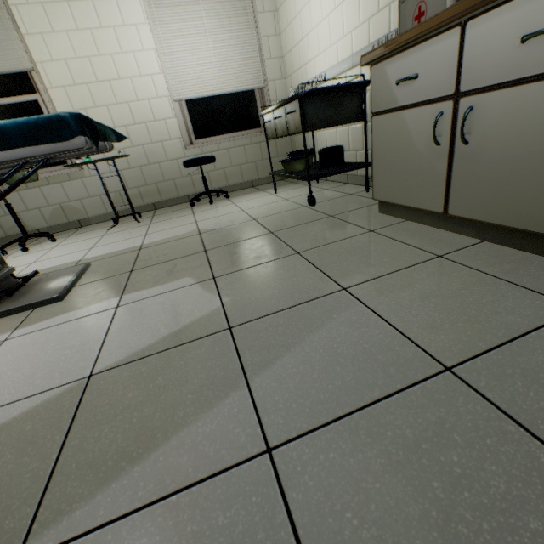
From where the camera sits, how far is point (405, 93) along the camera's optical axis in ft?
4.71

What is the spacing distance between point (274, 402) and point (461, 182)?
4.31ft

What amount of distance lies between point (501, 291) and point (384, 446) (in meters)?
0.75

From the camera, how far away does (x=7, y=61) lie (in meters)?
2.98

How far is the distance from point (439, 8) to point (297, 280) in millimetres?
1446

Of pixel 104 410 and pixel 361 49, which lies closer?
pixel 104 410

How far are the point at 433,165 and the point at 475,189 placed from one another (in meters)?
0.26

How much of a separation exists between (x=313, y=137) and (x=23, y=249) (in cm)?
347

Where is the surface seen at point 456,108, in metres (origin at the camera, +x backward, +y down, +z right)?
(-1.22, -0.74, 0.83)

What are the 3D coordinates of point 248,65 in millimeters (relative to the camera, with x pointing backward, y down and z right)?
(-3680, -2800, -316)

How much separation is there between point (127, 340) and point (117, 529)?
0.67 m

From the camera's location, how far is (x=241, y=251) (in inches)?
70.4

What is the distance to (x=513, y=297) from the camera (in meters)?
0.92

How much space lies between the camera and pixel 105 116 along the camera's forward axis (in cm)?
344

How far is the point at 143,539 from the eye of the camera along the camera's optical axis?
1.65 feet

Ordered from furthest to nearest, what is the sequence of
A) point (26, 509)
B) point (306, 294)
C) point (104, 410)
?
point (306, 294)
point (104, 410)
point (26, 509)

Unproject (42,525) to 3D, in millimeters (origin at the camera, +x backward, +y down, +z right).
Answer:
(-554, 517, -468)

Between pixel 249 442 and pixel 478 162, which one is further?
pixel 478 162

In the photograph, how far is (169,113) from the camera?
11.9ft

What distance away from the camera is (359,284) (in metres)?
1.17

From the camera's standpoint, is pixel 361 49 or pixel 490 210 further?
pixel 361 49

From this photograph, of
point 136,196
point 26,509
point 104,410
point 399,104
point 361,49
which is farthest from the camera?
point 136,196

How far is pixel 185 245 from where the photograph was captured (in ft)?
7.00
